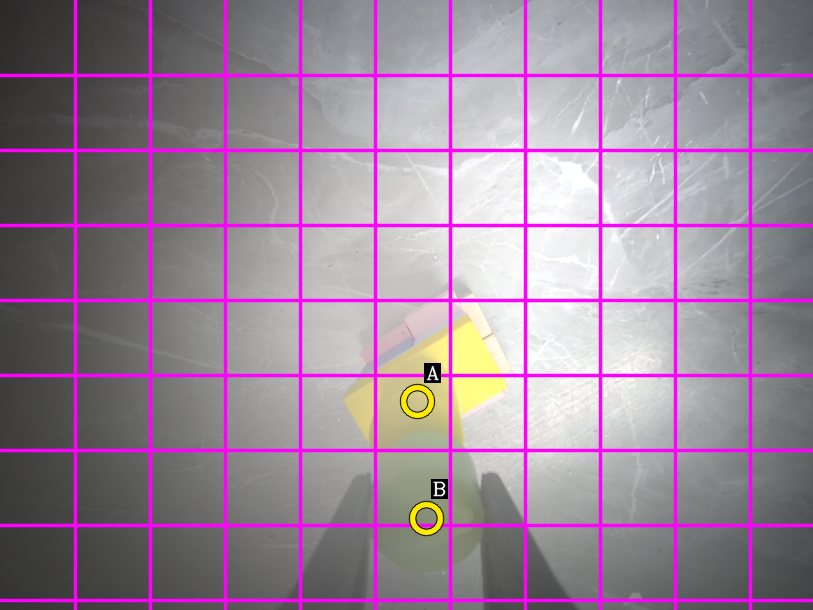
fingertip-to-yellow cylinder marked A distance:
2.4cm
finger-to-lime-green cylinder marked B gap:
1.2cm
